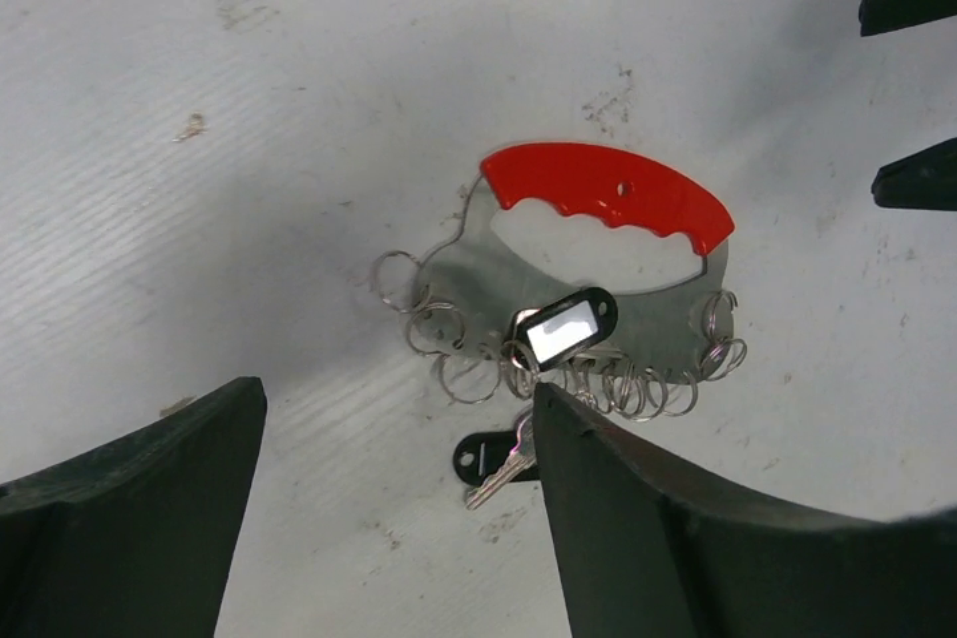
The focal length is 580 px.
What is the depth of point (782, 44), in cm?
23.7
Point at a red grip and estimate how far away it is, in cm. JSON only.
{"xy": [609, 193], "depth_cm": 22.6}
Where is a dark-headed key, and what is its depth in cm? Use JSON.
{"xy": [505, 472], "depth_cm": 23.8}
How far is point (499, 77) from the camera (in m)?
0.20
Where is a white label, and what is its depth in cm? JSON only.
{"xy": [564, 330], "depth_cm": 22.9}
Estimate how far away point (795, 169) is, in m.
0.25
